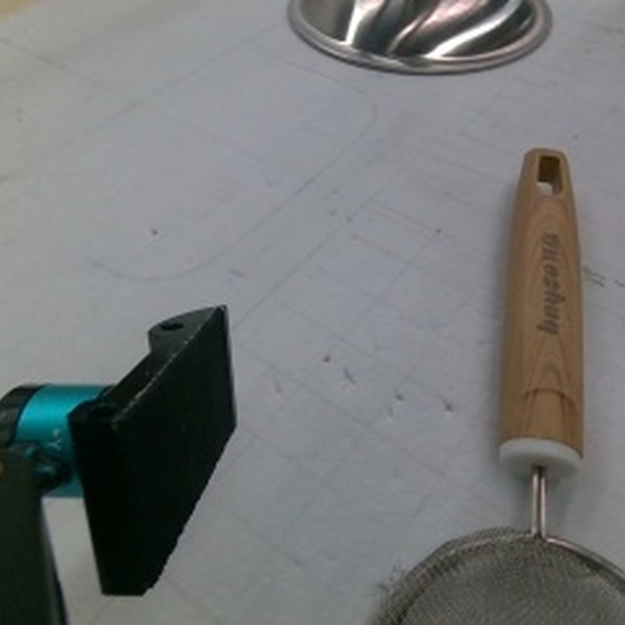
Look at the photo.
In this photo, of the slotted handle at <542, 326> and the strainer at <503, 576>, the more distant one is the slotted handle.
